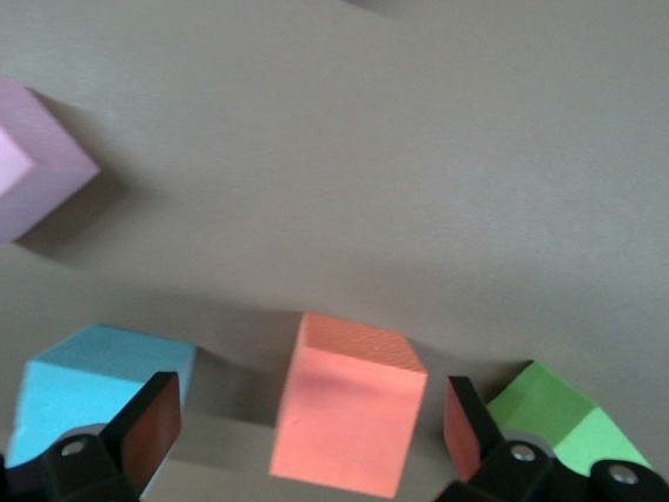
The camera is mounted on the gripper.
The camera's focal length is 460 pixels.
- Any orange block in view? Answer yes or no.
- Yes
- Are you pointing at the light blue block at <81, 391> closely enough that the miss is under 45 millimetres? Answer yes or no.
- No
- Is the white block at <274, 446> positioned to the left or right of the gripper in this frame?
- I don't see any white block in this image.
